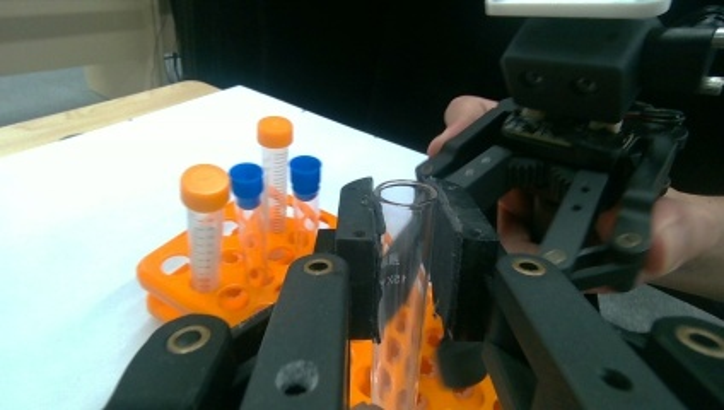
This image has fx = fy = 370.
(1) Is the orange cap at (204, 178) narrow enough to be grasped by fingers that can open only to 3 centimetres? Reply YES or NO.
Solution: YES.
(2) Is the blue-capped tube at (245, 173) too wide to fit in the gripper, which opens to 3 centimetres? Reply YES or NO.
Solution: NO.
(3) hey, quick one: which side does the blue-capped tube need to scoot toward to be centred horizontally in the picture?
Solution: Right.
